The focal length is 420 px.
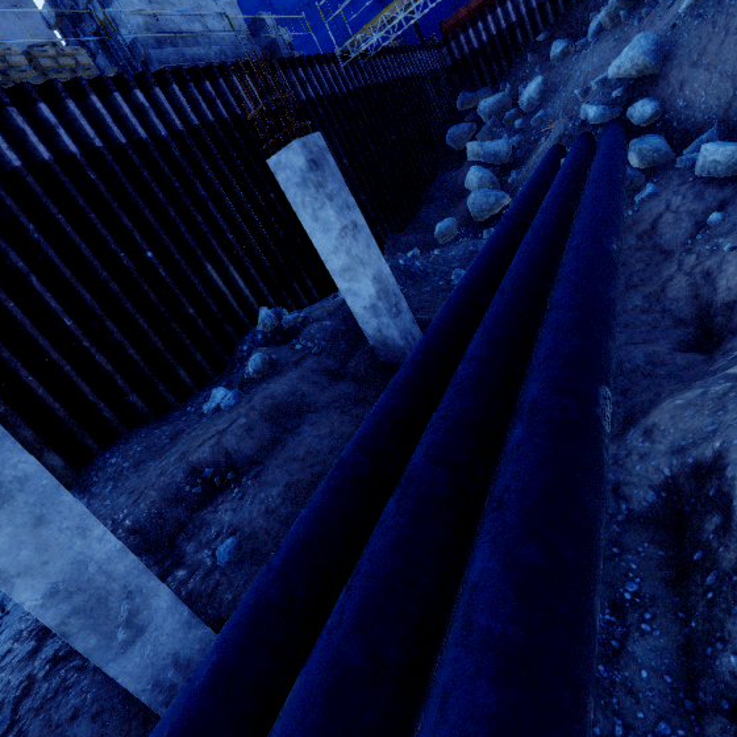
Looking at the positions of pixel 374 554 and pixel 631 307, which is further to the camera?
pixel 631 307

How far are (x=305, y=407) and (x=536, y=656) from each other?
5.12m

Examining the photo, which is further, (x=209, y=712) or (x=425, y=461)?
(x=425, y=461)

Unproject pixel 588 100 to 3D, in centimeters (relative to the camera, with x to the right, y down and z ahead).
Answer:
(744, -904, 1400)

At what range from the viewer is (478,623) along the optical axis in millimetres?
2040

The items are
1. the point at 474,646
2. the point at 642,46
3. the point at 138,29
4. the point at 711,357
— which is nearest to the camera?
the point at 474,646

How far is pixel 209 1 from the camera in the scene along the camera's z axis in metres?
11.3

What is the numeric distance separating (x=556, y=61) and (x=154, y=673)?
23.9 meters

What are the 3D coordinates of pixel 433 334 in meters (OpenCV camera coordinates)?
(0.82, -0.42, 5.25)

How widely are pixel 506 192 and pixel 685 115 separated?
5231 mm

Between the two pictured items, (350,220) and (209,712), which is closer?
(209,712)

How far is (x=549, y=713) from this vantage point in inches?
67.8

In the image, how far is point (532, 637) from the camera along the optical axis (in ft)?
6.28

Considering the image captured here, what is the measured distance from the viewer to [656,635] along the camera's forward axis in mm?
3329

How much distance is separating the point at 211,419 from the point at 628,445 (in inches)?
237

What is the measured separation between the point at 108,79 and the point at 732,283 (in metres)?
11.6

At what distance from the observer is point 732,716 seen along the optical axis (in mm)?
2759

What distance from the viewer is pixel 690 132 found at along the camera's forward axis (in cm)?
1055

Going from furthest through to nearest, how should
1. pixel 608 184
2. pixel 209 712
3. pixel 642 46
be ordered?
pixel 642 46, pixel 608 184, pixel 209 712

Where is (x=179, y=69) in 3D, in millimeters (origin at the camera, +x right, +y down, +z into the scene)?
(-4289, -6810, 9454)

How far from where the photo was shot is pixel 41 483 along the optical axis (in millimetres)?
2910

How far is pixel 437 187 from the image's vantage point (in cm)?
1781

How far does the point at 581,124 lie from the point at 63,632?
1634cm
